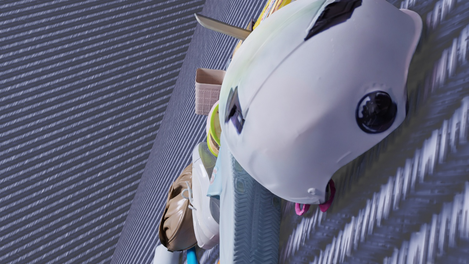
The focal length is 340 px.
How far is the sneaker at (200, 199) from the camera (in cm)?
67.3
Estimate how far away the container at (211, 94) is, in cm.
96.3
